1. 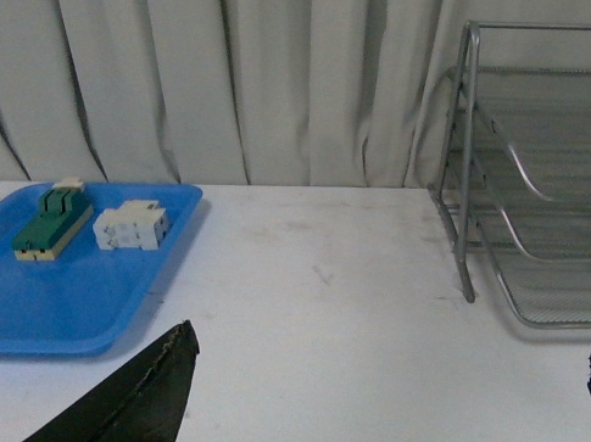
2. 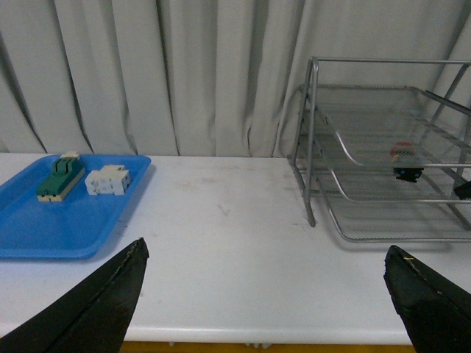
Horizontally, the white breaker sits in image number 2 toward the left.
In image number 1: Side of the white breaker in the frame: left.
